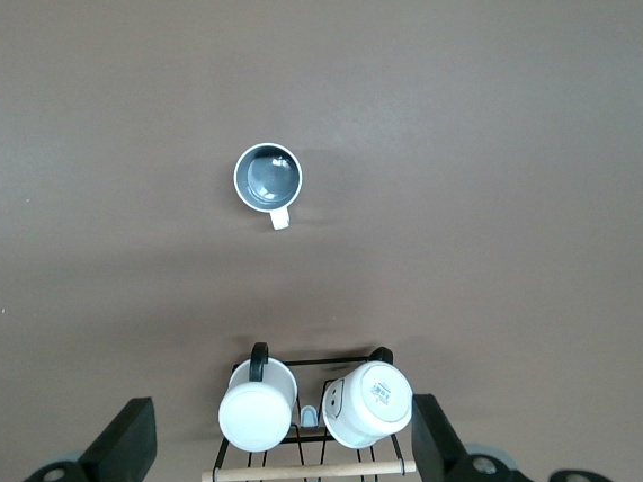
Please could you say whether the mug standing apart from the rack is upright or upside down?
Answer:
Upright.
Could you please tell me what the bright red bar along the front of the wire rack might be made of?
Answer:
It's pale and wood-coloured, not red.
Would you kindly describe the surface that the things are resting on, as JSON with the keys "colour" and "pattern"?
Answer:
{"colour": "greyish brown", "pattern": "plain"}
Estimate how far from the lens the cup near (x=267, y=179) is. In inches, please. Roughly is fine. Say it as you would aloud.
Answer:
Twenty-four inches
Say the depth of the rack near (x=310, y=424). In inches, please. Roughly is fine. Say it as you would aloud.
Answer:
Twenty-three inches
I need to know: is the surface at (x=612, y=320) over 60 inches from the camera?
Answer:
No
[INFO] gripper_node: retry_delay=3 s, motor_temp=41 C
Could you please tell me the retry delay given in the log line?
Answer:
The retry delay is 3 s.
